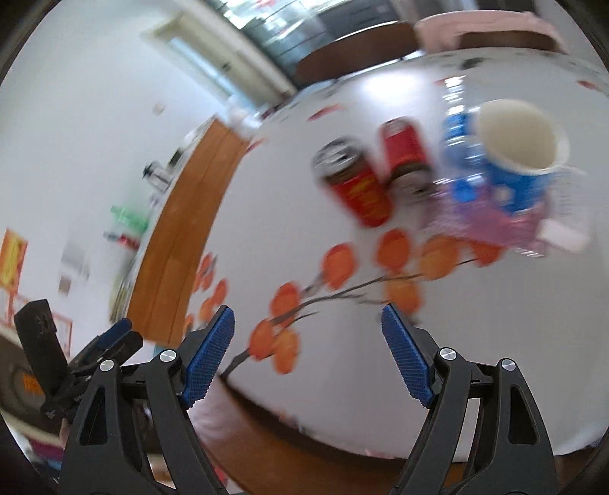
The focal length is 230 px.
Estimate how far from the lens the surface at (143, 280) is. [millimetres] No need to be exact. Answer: Relative to the camera, the surface at (143, 280) sits at a depth of 1178 millimeters.
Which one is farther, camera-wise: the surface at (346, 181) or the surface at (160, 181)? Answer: Between the surface at (160, 181) and the surface at (346, 181), the one that lies farther from the camera is the surface at (160, 181).
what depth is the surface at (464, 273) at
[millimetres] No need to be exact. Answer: From where the picture was taken, the surface at (464, 273) is about 210 millimeters away.
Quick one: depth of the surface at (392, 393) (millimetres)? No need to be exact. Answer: The surface at (392, 393) lies at roughly 201 millimeters from the camera.
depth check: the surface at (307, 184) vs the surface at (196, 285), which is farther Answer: Of the surface at (307, 184) and the surface at (196, 285), the one with the larger depth is the surface at (196, 285).
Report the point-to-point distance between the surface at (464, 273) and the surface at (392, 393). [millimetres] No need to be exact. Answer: The estimated distance from the surface at (392, 393) to the surface at (464, 273) is 150 millimeters.
